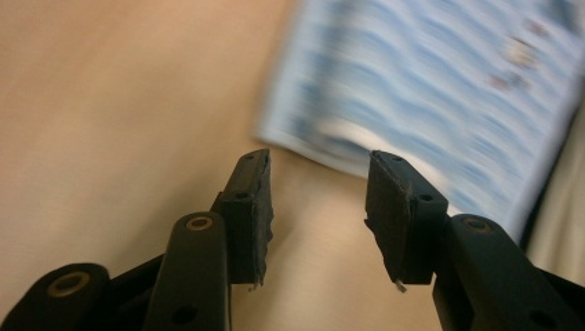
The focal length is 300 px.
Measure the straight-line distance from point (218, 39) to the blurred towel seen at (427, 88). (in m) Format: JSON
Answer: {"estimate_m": 0.126}
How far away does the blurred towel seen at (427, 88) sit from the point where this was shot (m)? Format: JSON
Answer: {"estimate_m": 0.182}
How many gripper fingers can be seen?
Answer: There are two gripper fingers.
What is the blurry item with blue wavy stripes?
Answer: A folded cloth or towel
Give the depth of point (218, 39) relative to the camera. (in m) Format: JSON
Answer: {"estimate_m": 0.161}
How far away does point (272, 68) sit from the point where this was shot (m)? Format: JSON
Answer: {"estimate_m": 0.163}
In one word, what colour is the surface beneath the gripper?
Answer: Tan
